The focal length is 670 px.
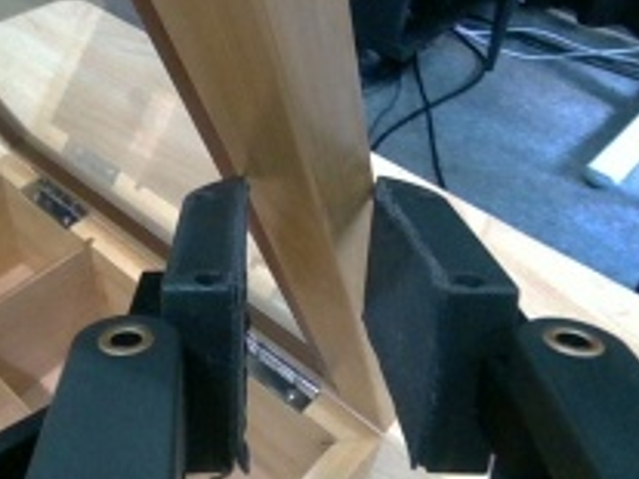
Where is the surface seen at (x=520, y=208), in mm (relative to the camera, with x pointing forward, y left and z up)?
(1416, -401, 65)

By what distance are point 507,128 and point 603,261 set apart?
43.3 cm

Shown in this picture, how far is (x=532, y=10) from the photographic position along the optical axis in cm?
204.0

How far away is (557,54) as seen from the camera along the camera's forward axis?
188.2cm

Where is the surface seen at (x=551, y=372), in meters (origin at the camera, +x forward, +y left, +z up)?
(0.069, -0.022, -0.013)

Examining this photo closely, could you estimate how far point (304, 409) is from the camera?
24.8cm

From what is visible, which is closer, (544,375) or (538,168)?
(544,375)

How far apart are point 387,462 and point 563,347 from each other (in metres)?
0.260

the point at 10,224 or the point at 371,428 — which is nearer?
the point at 371,428

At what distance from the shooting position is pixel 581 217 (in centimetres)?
141.5

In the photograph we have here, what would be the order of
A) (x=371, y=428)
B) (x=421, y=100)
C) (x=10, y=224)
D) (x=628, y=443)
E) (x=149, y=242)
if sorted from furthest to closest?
(x=421, y=100), (x=10, y=224), (x=149, y=242), (x=371, y=428), (x=628, y=443)

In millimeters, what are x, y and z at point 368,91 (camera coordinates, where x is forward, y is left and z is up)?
(1673, -118, 369)

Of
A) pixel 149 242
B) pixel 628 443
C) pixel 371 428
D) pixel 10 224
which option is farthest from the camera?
pixel 10 224

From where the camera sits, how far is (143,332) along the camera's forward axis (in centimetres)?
7.0

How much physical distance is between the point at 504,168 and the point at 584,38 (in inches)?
26.87

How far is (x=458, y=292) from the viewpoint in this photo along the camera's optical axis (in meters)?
0.078

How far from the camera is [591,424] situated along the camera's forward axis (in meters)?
0.063

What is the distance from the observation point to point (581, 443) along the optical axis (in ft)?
0.199

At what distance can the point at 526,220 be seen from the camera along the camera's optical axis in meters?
1.391

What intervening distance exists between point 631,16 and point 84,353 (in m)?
2.183

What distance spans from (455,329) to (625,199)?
1528 millimetres

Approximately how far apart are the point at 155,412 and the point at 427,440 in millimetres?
39
